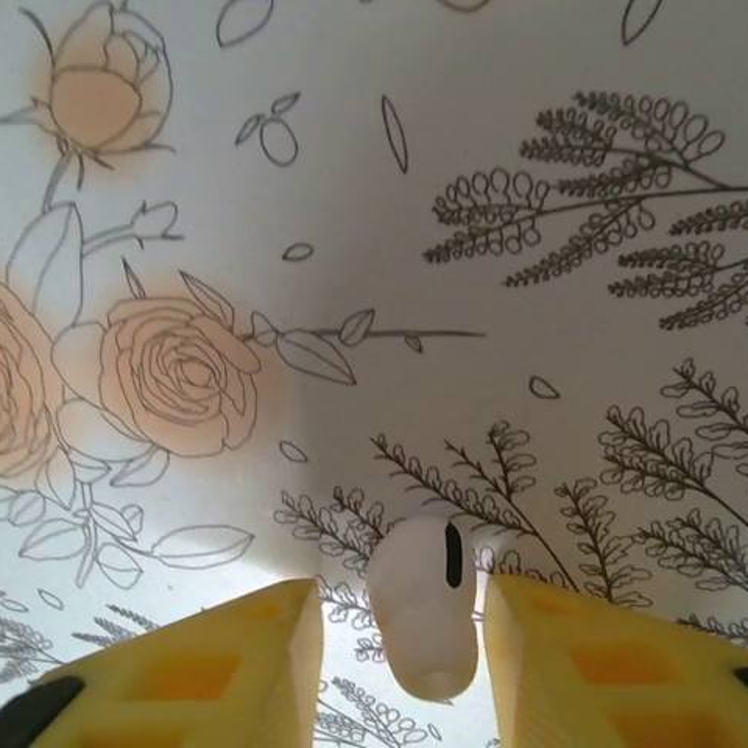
gripper opening for the earbud (centimetres) = 1.5
